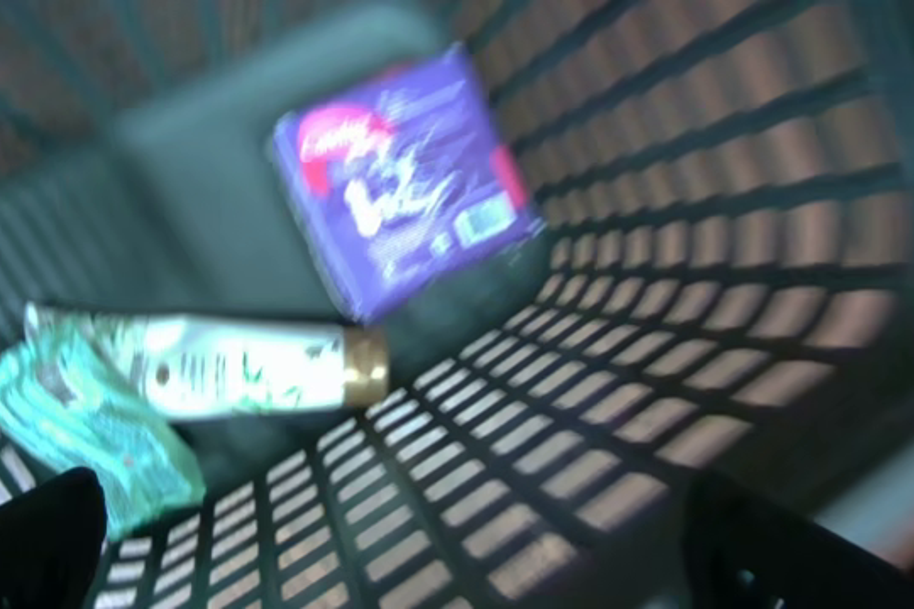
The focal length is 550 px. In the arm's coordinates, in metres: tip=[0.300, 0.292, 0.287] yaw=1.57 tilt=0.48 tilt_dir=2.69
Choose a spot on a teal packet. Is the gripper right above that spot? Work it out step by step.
Teal packet: at (51, 395)
Spot straight below the gripper: (292, 353)
Gap right in the picture ≈ -0.125 m
Gap up in the picture ≈ -0.020 m
Picture right, in the arm's axes = (cos(yaw), sin(yaw)) = (cos(1.57), sin(1.57)) = (0.001, 1.000)
Picture up, in the arm's axes = (-sin(yaw), cos(yaw)) = (-1.000, 0.001)
Move = gap right × picture right + gap up × picture up = -0.125 × (0.001, 1.000) + (-0.020) × (-1.000, 0.001) = (0.020, -0.125) m
Target = tip + move = (0.300, 0.292) + (0.020, -0.125) = (0.320, 0.167) m
Distance to move = √(0.020² + (-0.125)²) = 0.127 m
Lined up (within 0.02 m)? 0.127 ≥ 0.02, so no
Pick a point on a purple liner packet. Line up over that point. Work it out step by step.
Purple liner packet: at (393, 159)
Spot straight below the gripper: (292, 353)
Gap right in the picture ≈ 0.054 m
Gap up in the picture ≈ 0.110 m
Picture right, in the arm's axes = (cos(yaw), sin(yaw)) = (cos(1.57), sin(1.57)) = (0.001, 1.000)
Picture up, in the arm's axes = (-sin(yaw), cos(yaw)) = (-1.000, 0.001)
Move = gap right × picture right + gap up × picture up = 0.054 × (0.001, 1.000) + 0.110 × (-1.000, 0.001) = (-0.110, 0.054) m
Target = tip + move = (0.300, 0.292) + (-0.110, 0.054) = (0.190, 0.346) m
Distance to move = √((-0.110)² + 0.054²) = 0.123 m
Lined up already (within 0.02 m)? 0.123 ≥ 0.02, so no
